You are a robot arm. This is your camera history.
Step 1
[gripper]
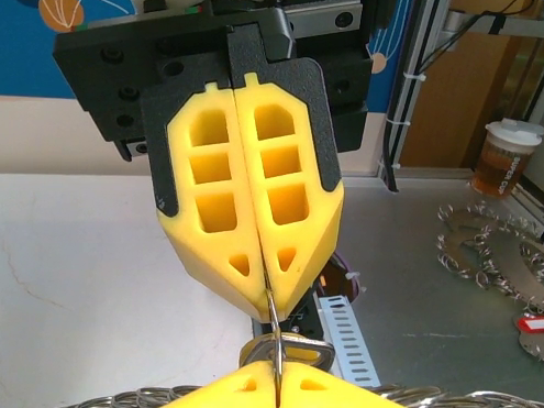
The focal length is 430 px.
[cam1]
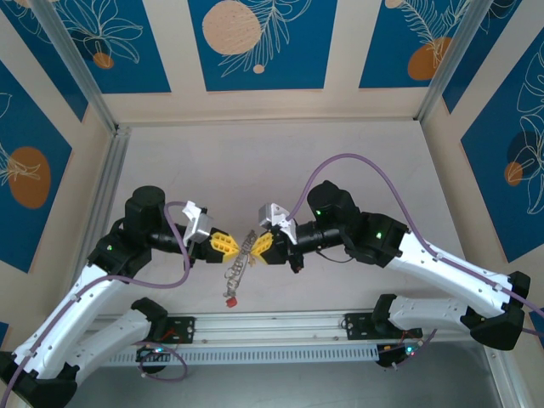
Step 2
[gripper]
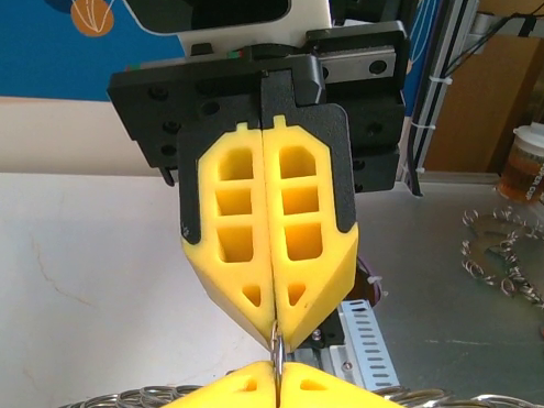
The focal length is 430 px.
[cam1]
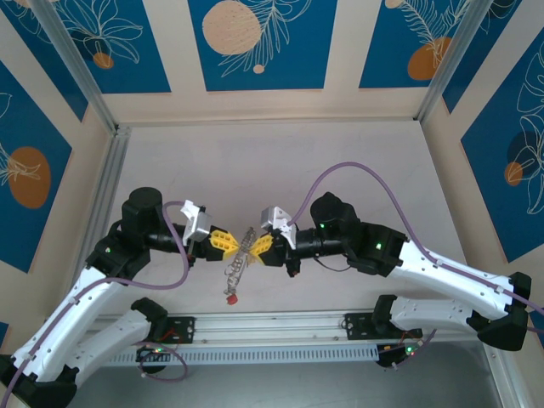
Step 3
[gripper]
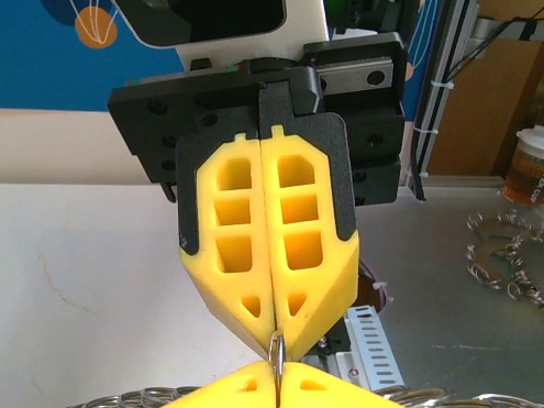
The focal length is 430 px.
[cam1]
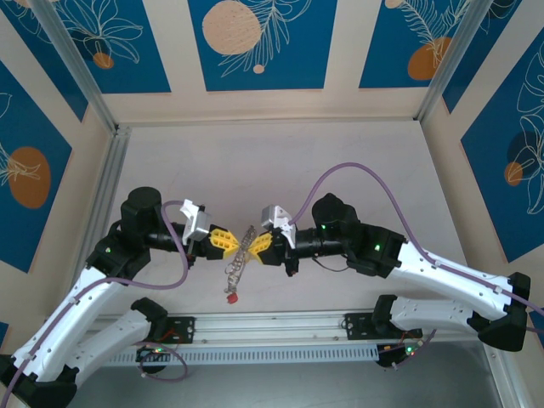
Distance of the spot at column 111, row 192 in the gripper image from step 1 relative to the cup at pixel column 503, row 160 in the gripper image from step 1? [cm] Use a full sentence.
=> The direct distance between the cup at pixel column 503, row 160 in the gripper image from step 1 and the spot at column 111, row 192 in the gripper image from step 1 works out to 69.9 cm.
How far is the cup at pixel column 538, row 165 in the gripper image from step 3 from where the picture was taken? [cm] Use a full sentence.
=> The distance between the camera and the cup at pixel column 538, row 165 in the gripper image from step 3 comes out to 76.6 cm.
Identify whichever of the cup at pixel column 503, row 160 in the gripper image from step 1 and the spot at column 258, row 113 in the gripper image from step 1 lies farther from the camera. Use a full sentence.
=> For the cup at pixel column 503, row 160 in the gripper image from step 1 versus the spot at column 258, row 113 in the gripper image from step 1, the deeper object is the cup at pixel column 503, row 160 in the gripper image from step 1.
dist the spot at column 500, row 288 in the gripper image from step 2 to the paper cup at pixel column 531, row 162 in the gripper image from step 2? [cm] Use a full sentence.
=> The straight-line distance between the spot at column 500, row 288 in the gripper image from step 2 and the paper cup at pixel column 531, row 162 in the gripper image from step 2 is 29.7 cm.
